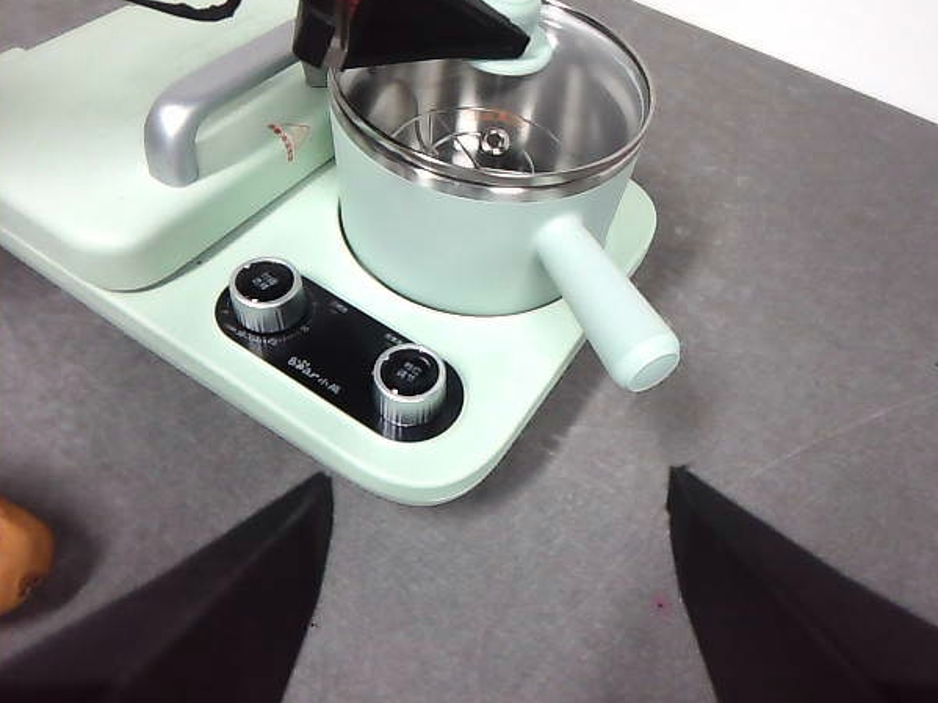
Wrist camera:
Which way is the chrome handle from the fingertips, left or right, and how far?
154 mm to the left

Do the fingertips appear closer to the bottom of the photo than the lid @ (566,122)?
Yes

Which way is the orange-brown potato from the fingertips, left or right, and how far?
197 mm to the left

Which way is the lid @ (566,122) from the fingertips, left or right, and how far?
36 mm to the right

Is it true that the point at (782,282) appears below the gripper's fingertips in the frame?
No

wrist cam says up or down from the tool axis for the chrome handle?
Up

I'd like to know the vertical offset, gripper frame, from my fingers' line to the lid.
35 mm up

